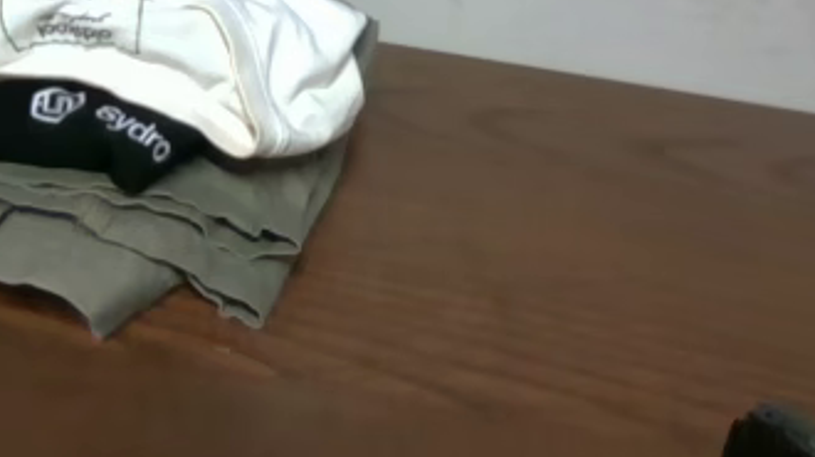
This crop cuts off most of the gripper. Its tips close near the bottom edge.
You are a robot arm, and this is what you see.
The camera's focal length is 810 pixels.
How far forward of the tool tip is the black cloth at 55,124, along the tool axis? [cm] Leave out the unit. 23.4
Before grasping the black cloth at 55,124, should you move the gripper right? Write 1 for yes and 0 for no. 0
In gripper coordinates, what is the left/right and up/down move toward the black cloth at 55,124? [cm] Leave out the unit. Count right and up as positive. -12.4, -5.9
